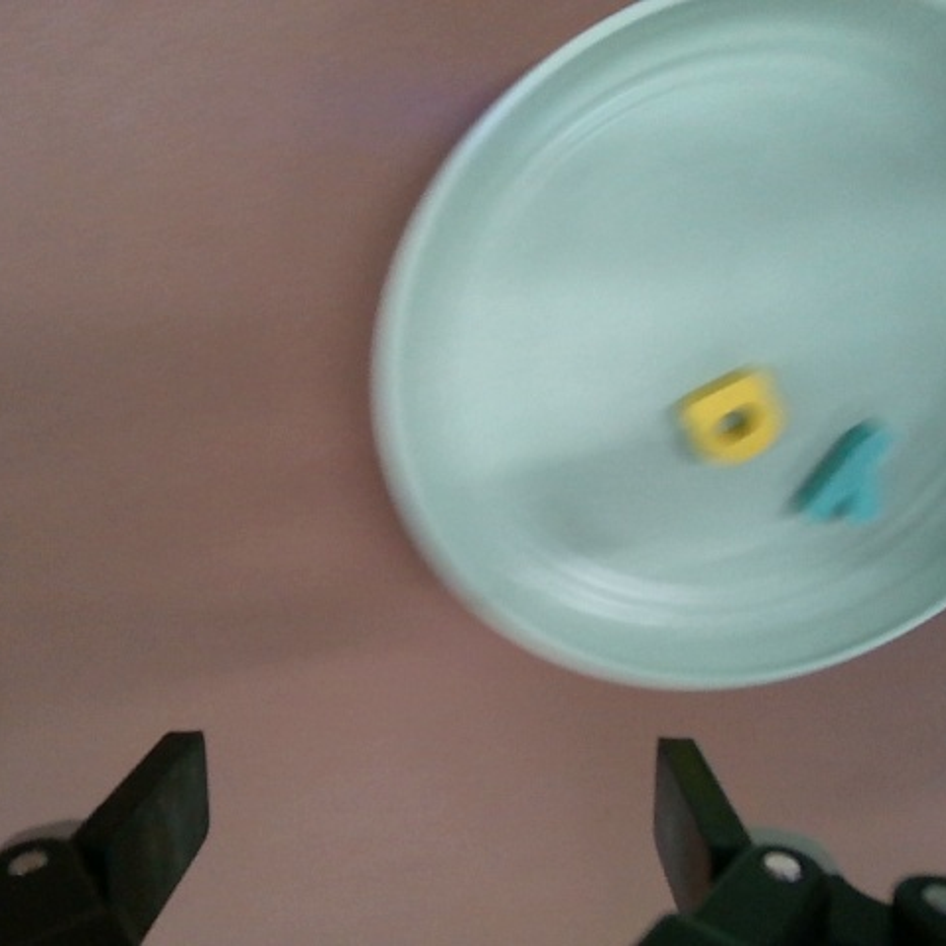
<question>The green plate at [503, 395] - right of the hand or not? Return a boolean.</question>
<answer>true</answer>
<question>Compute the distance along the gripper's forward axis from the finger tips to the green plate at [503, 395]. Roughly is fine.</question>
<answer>7 cm or so.</answer>
